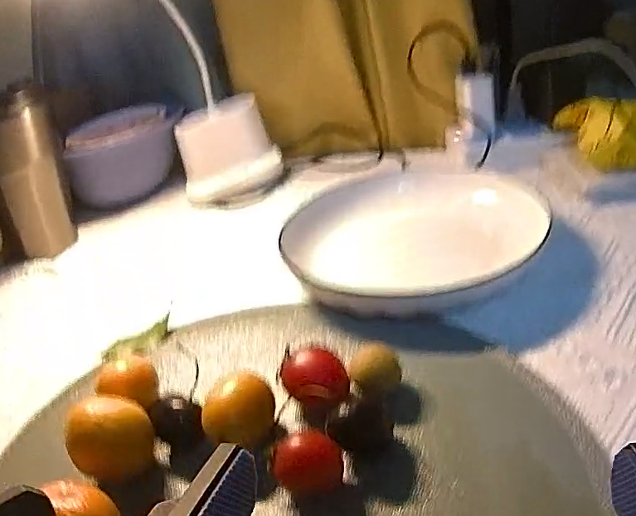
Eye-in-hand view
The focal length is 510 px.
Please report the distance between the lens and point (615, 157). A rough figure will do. 35 cm
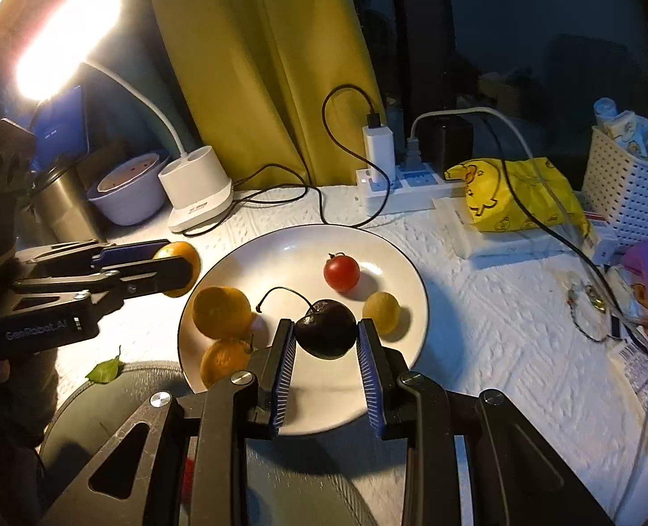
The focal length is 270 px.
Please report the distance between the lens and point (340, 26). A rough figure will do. 19 cm
